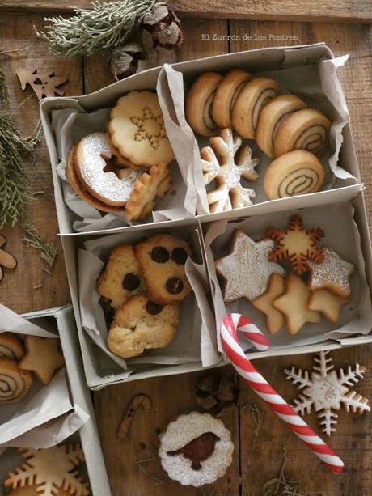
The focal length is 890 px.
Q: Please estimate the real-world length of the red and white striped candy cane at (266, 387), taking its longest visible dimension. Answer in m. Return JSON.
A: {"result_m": 0.133}
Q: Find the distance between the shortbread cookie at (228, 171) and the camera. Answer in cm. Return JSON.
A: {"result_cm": 66.8}
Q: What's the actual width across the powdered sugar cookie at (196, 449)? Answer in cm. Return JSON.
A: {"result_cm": 5.6}
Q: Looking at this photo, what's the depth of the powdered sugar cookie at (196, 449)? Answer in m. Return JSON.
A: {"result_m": 0.684}
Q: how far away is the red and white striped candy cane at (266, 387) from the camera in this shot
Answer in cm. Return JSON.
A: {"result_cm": 62.3}
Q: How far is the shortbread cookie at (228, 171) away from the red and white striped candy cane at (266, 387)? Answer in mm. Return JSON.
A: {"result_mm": 163}
